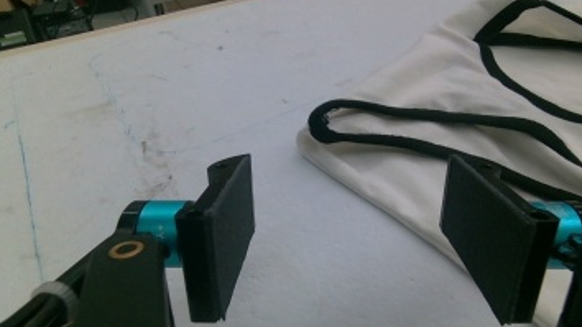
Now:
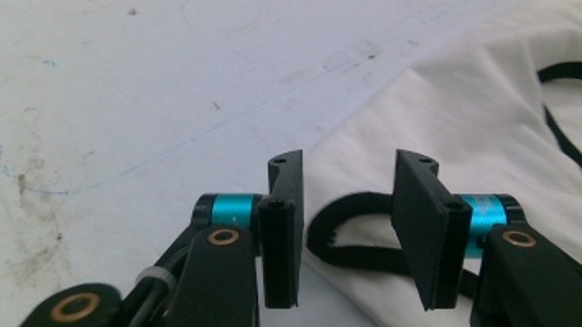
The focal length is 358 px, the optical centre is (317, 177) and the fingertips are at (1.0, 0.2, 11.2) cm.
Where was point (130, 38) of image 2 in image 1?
[219, 63]
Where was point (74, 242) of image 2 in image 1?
[181, 180]
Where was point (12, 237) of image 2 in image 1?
[138, 176]
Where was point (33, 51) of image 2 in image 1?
[151, 72]
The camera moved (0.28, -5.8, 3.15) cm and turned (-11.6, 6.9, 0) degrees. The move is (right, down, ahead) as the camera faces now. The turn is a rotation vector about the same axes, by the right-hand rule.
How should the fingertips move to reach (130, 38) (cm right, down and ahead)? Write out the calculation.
In image 1: (219, 63)
Lens distortion: small
Corrected for the turn = (219, 63) rotated by (11.6, -6.9, 0) degrees = (159, -31)
Parallax in y = -31 − 38 = -69 px
Pixels from centre = -31 − 177 = -208 px
Depth = (focal length × move down − pixels from centre × move ahead) ÷ parallax = (358 × (-5.8) − (-208) × 3.15) ÷ (-69) = (-2076.4 − (-655.2)) ÷ (-69) = -1421.2 ÷ (-69) = 20.6 cm
Right of the camera ≈ -10.9 cm
Down from the camera ≈ -8.1 cm
Offset = (right, down, depth) − fingertips = (-10.9, -8.1, 20.6) − (1.0, 0.2, 11.2) = (-11.9, -8.3, 9.4) cm
Between the fingers? no
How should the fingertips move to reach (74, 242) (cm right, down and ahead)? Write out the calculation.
In image 1: (181, 180)
Lens distortion: small
Corrected for the turn = (181, 180) rotated by (11.6, -6.9, 0) degrees = (126, 105)
Parallax in y = 105 − 242 = -137 px
Pixels from centre = 105 − 177 = -72 px
Depth = (focal length × move down − pixels from centre × move ahead) ÷ parallax = (358 × (-5.8) − (-72) × 3.15) ÷ (-137) = (-2076.4 − (-226.8)) ÷ (-137) = -1849.6 ÷ (-137) = 13.5 cm
Right of the camera = (x − centre x) × depth ÷ focal length = (74 − 317) × 13.5 ÷ 358 = -9.2 cm
Down from the camera = (y − centre y) × depth ÷ focal length = (242 − 177) × 13.5 ÷ 358 = 2.5 cm
Offset = (right, down, depth) − fingertips = (-9.2, 2.5, 13.5) − (1.0, 0.2, 11.2) = (-10.2, 2.3, 2.3) cm
Between the fingers? no
